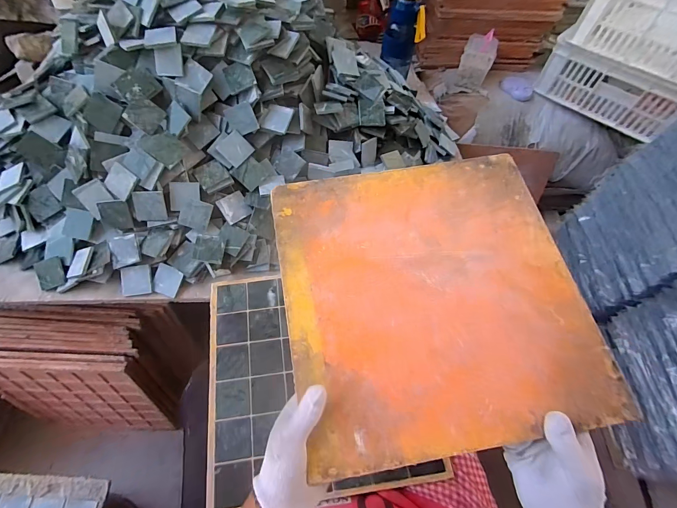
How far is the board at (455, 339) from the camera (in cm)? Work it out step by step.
Edge pixels: (308, 480), (639, 413)
True size ≈ 38.1 cm
Size in pixels = √((639 − 308)² + (480 − 413)²) = 338 px
Focal length ≈ 320 px
Distance from the camera = focal length × true size ÷ size in pixels = 320 × 38.1 ÷ 338 = 36.1 cm
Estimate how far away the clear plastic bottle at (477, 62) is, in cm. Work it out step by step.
Edge pixels: (492, 29), (468, 88)
True size ≈ 19.2 cm
Size in pixels = √((492 − 468)² + (88 − 29)²) = 64 px
Distance from the camera = focal length × true size ÷ size in pixels = 320 × 19.2 ÷ 64 = 96.0 cm
